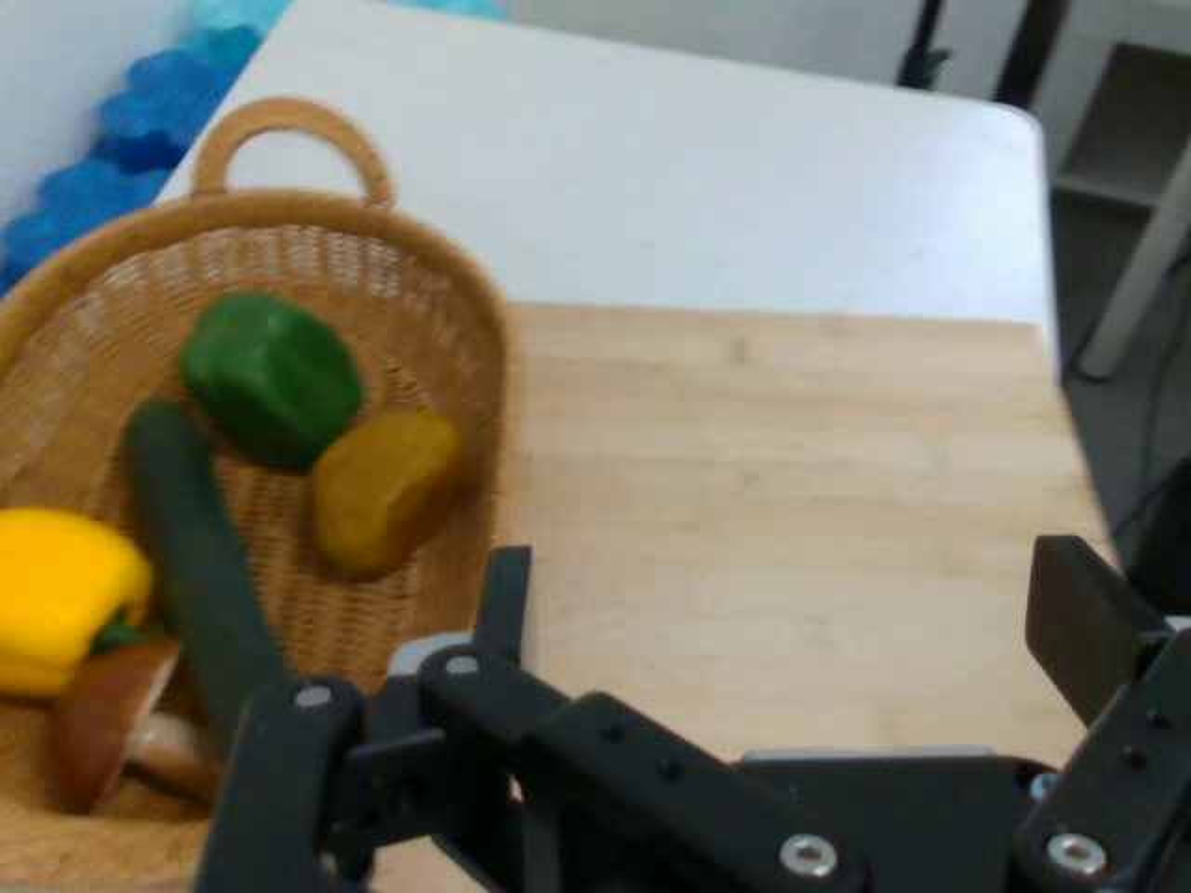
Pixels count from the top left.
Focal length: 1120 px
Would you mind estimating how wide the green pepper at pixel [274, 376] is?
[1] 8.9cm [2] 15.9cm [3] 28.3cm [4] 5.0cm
[1]
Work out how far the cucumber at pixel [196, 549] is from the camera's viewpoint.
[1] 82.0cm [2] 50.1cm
[2]
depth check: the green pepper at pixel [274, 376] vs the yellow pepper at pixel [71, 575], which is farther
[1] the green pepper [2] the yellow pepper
[1]
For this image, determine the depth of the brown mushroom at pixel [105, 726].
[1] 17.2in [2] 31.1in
[1]
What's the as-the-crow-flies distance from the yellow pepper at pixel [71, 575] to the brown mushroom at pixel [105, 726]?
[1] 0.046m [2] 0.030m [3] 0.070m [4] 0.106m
[3]
